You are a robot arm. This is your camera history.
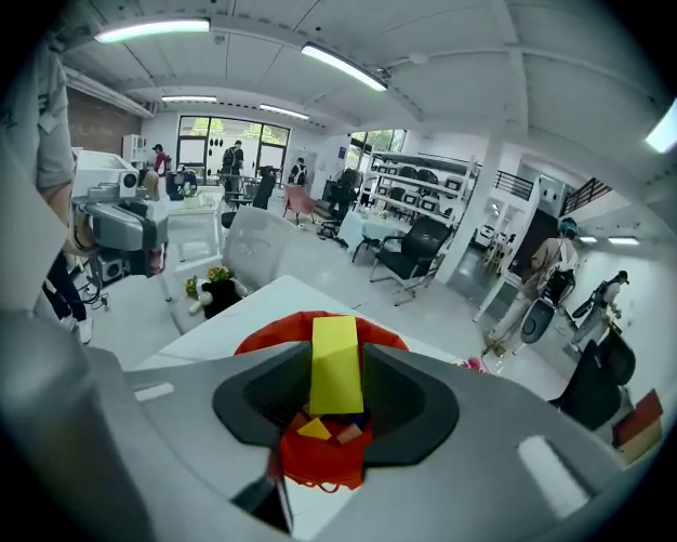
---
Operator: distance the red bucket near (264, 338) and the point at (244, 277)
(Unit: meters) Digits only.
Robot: 0.75
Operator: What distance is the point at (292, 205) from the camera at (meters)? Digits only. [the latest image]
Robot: 3.17
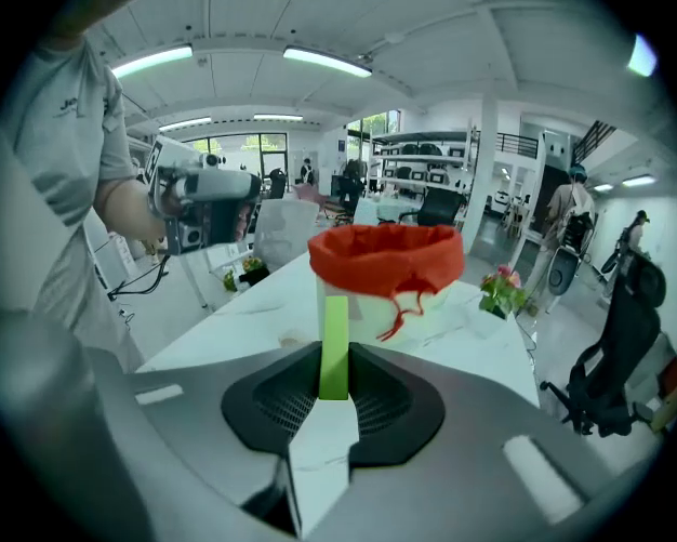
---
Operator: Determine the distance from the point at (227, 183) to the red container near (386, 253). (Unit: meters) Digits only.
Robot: 0.16
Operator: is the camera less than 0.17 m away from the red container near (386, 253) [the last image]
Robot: yes
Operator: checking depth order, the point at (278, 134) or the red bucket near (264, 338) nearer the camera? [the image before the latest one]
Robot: red bucket near (264, 338)
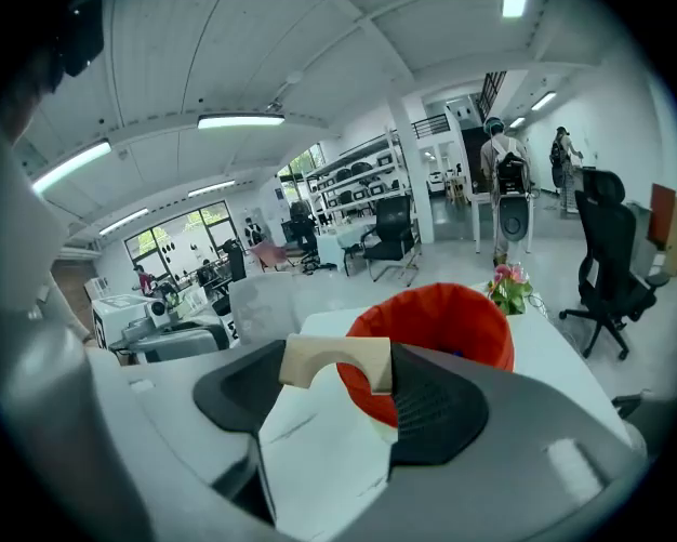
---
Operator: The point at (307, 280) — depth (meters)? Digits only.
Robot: 2.97
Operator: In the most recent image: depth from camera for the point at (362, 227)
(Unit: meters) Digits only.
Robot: 2.53
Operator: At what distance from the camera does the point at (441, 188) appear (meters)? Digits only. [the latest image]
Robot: 5.69
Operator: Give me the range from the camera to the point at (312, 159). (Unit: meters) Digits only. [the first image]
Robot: 5.15
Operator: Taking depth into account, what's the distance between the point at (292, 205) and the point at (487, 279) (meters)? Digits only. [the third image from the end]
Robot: 4.77
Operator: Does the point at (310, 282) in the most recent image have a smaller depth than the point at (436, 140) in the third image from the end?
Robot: yes
